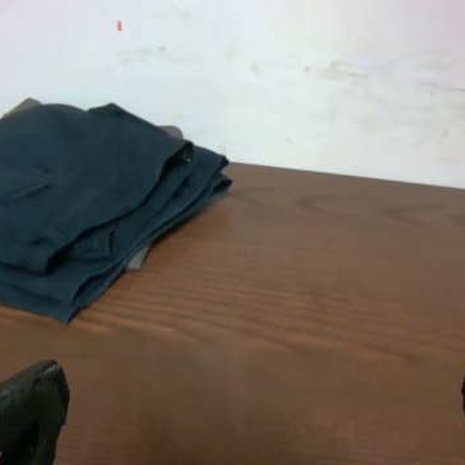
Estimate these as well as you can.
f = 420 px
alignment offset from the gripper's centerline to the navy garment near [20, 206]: left 22.3 cm and down 7.1 cm
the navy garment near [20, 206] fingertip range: 36.3 cm
